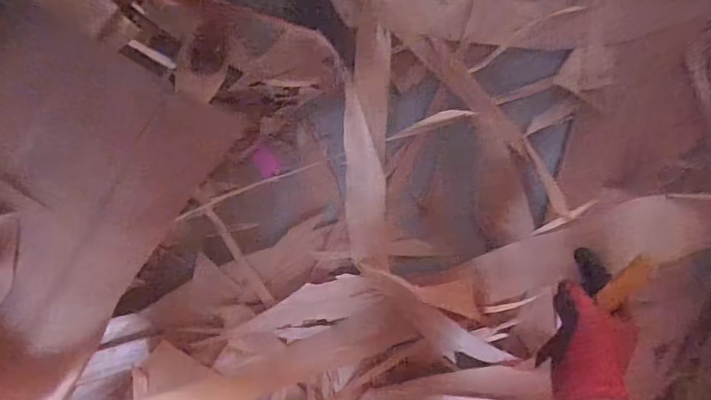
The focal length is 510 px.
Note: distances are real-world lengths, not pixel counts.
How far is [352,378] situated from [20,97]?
1.808ft

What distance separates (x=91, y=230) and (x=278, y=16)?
0.36 metres

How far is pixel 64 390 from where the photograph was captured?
65.5cm

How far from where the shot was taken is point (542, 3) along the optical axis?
68.8 cm

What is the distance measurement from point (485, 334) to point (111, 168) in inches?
19.61

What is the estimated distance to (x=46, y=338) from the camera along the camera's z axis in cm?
57.7

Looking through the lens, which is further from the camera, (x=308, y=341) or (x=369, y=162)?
(x=308, y=341)

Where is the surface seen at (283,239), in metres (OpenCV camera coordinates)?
(-0.102, 0.056, 0.727)

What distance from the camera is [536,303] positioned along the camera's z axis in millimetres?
682

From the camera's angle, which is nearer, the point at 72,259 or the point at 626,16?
the point at 72,259

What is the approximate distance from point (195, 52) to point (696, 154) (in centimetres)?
70.1

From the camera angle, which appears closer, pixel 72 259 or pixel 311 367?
pixel 72 259

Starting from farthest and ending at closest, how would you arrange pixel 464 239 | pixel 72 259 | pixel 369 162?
1. pixel 464 239
2. pixel 369 162
3. pixel 72 259

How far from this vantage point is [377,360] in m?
0.73

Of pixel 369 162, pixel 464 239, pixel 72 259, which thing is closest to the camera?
pixel 72 259

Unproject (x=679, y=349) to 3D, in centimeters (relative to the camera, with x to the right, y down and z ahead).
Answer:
(45.7, 21.1, 71.9)

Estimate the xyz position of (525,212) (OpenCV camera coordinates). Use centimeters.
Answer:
(23.5, 1.8, 70.4)

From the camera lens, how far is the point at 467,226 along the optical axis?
28.49 inches

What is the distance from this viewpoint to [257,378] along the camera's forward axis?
728 millimetres

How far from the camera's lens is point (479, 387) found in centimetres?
69.7

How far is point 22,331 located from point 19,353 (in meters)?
0.03

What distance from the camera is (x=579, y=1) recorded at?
26.88 inches

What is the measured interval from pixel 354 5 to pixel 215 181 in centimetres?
29.9
